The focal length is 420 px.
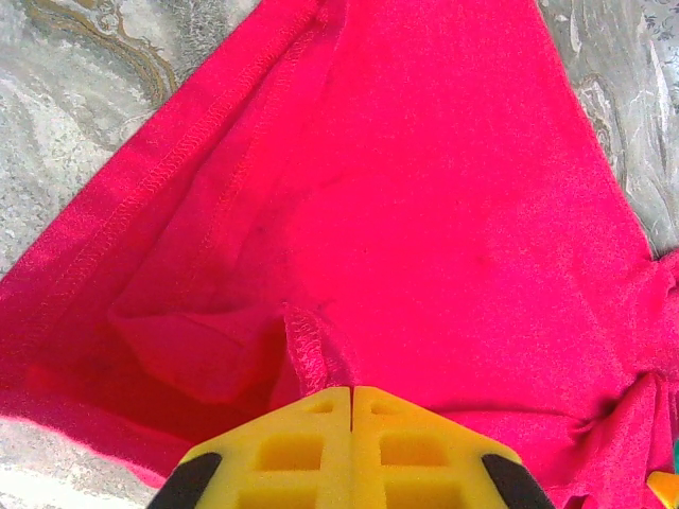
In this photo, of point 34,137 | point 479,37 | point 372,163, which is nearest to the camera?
point 34,137

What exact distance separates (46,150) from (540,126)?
0.984ft

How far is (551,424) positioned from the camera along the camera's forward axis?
33.7 cm

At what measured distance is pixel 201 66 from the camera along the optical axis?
17.6 centimetres

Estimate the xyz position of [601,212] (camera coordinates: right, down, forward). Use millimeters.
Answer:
(223, -37, 359)

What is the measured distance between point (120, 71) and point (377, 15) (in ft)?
0.44

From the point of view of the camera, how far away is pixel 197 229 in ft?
0.59

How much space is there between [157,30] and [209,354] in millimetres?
137

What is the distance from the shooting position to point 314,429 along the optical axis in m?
0.07

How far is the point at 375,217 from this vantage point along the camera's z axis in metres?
0.23

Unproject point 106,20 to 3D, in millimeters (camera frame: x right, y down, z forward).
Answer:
(-90, -89, 156)

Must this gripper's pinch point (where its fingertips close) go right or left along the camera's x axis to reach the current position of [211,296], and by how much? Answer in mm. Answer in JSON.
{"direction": "left", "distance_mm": 61}

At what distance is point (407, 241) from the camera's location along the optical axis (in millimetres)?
246

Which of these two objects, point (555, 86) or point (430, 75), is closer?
point (430, 75)

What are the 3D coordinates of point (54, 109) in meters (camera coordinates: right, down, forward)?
(-0.106, -0.053, 0.151)

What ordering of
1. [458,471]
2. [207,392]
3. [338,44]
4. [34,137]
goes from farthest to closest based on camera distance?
[338,44], [207,392], [34,137], [458,471]

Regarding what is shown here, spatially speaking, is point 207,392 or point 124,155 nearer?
point 124,155

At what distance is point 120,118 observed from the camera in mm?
162

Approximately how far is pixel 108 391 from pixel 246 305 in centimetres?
6.5

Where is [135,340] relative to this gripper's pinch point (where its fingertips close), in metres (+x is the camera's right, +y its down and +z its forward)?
(-0.087, 0.000, 0.076)

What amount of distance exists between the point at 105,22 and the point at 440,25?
6.95 inches

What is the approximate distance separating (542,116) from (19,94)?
30.7 centimetres

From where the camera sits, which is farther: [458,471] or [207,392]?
[207,392]

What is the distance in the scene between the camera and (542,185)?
31.2cm

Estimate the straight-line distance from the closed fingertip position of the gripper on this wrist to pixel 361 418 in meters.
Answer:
0.02

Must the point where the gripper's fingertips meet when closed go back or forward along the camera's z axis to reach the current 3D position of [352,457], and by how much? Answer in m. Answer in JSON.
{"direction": "back", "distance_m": 0.031}

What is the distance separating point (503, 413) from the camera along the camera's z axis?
0.31m
